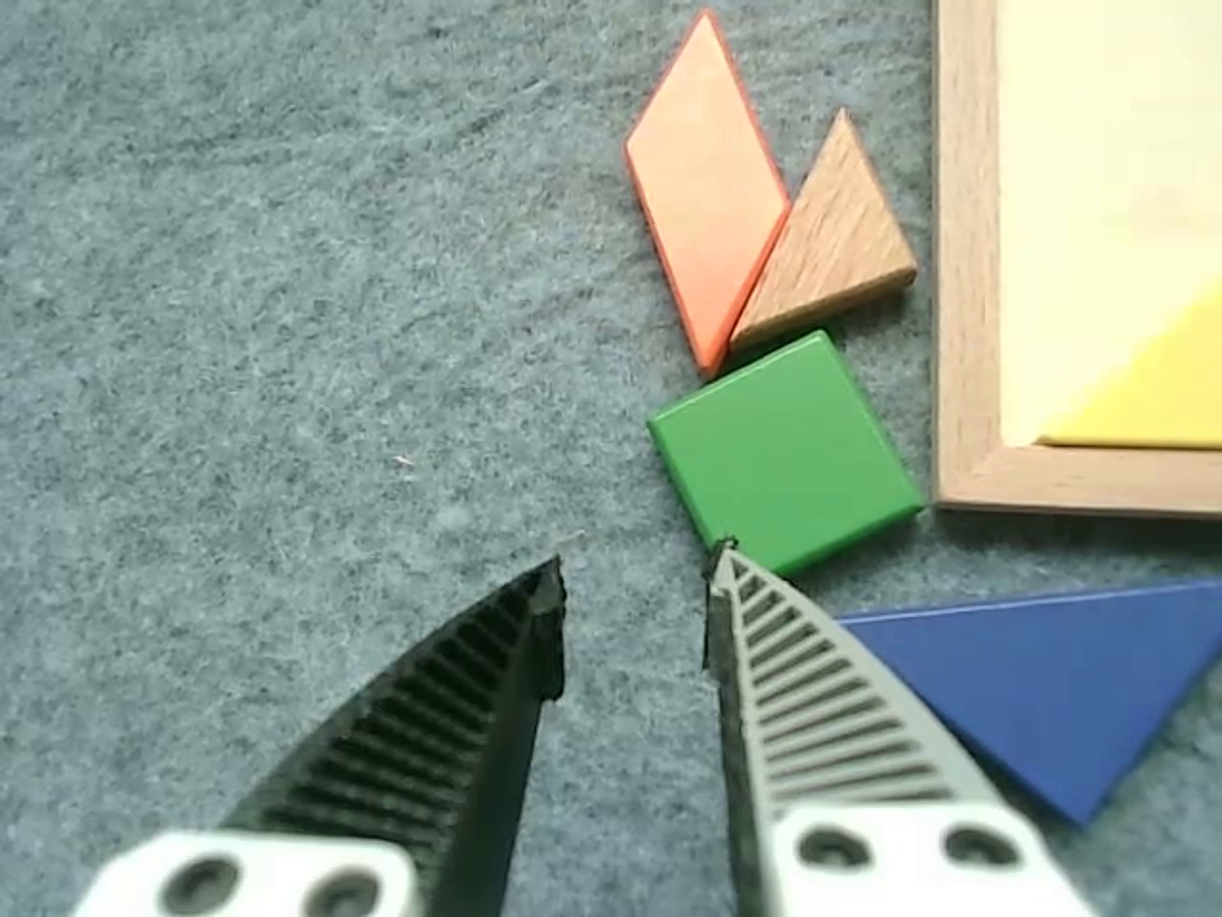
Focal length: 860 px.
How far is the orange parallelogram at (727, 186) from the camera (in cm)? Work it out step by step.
True size ≈ 2.5 cm
Edges: (647, 214), (777, 169)
Size in the image = √((777 − 647)² + (214 − 169)²) = 138 px
Distance from the camera = focal length × true size ÷ size in the image = 860 × 2.5 ÷ 138 = 15.6 cm
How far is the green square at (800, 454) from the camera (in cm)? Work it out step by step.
True size ≈ 3.5 cm
Edges: (690, 510), (876, 417)
Size in the image = √((876 − 690)² + (510 − 417)²) = 208 px
Distance from the camera = focal length × true size ÷ size in the image = 860 × 3.5 ÷ 208 = 14.5 cm
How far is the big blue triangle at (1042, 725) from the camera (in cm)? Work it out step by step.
True size ≈ 3.0 cm
Edges: (1030, 598), (1050, 805)
Size in the image = √((1050 − 1030)² + (805 − 598)²) = 208 px
Distance from the camera = focal length × true size ÷ size in the image = 860 × 3.0 ÷ 208 = 12.4 cm
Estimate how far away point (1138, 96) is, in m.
0.15
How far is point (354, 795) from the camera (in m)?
0.08
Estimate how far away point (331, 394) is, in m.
0.18
